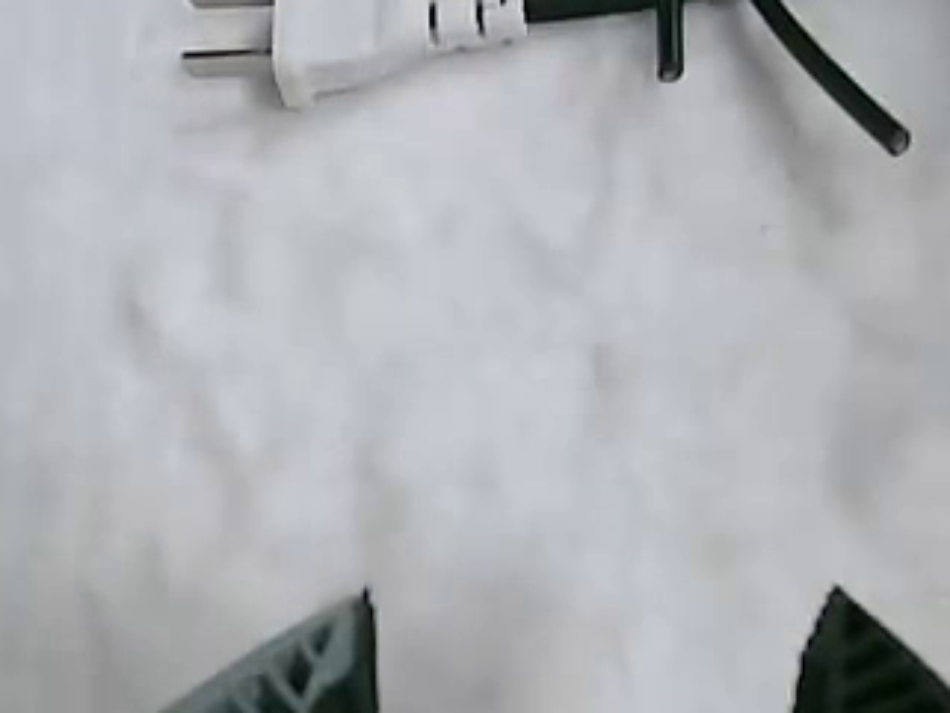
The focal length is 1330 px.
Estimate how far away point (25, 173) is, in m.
0.218
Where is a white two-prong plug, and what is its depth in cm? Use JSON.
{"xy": [350, 28], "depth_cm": 20.2}
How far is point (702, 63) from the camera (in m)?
0.198
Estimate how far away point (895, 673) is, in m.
0.115
